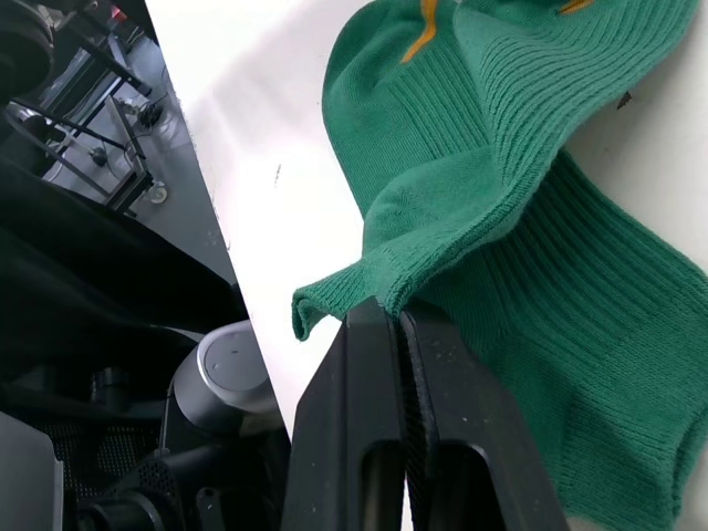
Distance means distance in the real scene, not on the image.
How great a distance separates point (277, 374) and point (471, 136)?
0.125m

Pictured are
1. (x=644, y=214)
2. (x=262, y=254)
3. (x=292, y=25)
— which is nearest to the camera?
(x=644, y=214)

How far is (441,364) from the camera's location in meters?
0.068

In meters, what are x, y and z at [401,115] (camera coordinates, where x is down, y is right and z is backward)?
(-0.064, 0.020, -0.189)

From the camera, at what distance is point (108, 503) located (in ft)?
0.811

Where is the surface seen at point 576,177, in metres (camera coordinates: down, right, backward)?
(-0.025, 0.066, -0.128)

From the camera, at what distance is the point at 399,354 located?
0.078m

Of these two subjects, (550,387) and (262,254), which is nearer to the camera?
(550,387)

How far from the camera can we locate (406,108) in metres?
0.189

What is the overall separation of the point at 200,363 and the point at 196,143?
16.9 centimetres

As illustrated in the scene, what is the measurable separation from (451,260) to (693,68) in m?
0.118

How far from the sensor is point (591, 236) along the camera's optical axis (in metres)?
0.123

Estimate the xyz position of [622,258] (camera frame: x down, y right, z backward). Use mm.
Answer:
(-1, 72, -116)

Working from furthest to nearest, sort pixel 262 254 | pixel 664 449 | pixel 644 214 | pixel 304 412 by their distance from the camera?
1. pixel 262 254
2. pixel 644 214
3. pixel 664 449
4. pixel 304 412

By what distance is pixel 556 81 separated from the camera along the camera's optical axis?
115 millimetres

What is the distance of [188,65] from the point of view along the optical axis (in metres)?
0.339

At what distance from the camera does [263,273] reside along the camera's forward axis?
21.2 centimetres

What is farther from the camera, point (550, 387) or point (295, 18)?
point (295, 18)

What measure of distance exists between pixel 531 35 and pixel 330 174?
103 millimetres

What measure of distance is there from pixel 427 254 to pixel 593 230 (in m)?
0.063

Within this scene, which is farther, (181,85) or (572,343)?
(181,85)

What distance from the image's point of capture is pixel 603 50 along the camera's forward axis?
134 mm
